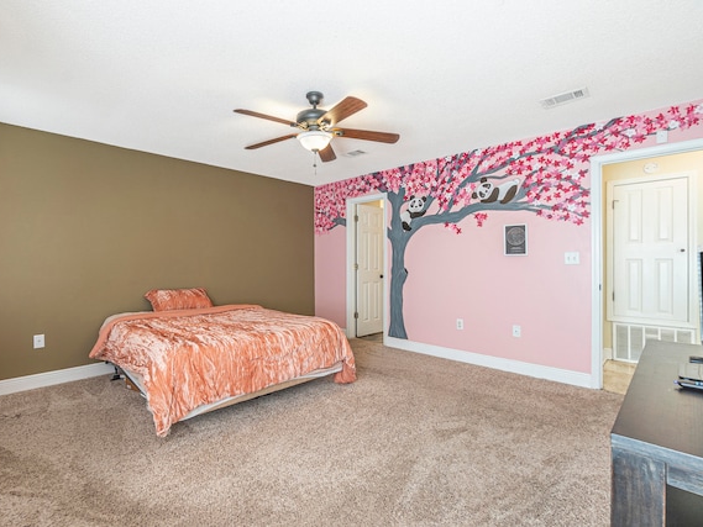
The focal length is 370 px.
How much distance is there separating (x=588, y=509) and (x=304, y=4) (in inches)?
107

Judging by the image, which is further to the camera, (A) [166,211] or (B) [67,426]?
(A) [166,211]

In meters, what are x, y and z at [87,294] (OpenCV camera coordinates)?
(-2.65, 0.31, 3.61)

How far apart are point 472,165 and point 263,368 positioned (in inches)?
120

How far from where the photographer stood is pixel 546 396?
10.4 feet

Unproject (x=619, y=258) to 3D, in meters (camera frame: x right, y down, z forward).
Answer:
(3.02, -0.06, 4.30)

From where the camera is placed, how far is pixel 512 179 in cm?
385

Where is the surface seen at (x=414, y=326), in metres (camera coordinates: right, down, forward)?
(0.78, 0.79, 4.68)

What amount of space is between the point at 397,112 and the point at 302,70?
99cm

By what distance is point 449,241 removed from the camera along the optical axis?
435cm

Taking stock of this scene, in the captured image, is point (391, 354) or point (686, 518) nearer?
point (686, 518)

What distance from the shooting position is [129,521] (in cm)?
160

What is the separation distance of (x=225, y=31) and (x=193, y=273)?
307 cm

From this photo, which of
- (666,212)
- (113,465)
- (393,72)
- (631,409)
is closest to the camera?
(631,409)

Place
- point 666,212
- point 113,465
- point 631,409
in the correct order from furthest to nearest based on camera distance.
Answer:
point 666,212 → point 113,465 → point 631,409

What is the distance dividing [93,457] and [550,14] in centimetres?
346

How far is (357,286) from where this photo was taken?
5473 mm

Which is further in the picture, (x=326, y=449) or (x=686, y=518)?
(x=326, y=449)

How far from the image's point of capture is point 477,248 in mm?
4128

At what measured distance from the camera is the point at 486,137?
3.70 meters

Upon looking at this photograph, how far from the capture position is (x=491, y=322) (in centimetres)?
404

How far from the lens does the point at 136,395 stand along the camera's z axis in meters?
3.13

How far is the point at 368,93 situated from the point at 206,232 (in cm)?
281
